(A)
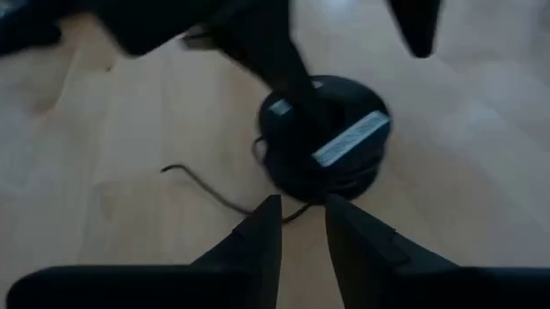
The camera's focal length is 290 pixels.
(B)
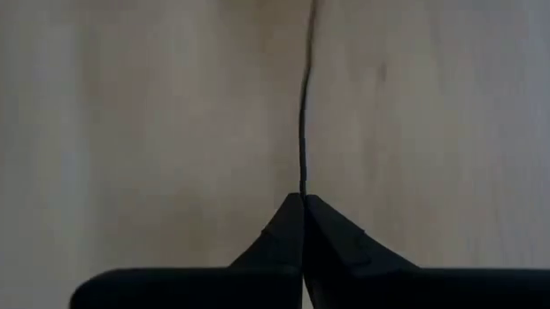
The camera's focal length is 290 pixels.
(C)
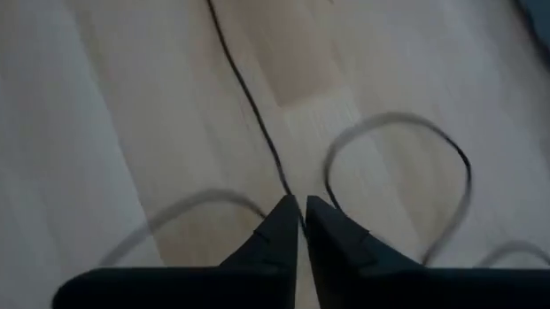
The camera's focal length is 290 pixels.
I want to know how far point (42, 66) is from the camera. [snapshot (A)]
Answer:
27.2 centimeters
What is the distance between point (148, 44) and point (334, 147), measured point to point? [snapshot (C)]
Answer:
11.6 centimeters
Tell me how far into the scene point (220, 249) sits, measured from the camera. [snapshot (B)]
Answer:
12.5 centimeters
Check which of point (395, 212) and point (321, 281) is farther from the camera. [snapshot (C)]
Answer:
Point (395, 212)
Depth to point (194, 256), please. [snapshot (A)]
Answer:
13.9 centimeters
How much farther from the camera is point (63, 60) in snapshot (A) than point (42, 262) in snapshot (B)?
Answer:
15.3 centimeters
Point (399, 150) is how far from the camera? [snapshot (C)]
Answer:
16.2 centimeters
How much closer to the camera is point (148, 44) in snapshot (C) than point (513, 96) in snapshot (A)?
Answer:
2.9 centimeters
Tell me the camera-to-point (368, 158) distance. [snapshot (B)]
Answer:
13.1 centimeters
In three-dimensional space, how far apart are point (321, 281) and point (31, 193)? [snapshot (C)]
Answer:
14.3 centimeters
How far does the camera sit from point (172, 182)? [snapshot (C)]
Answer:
14.7 centimeters
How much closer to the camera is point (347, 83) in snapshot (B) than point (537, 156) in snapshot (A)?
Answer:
2.3 centimeters
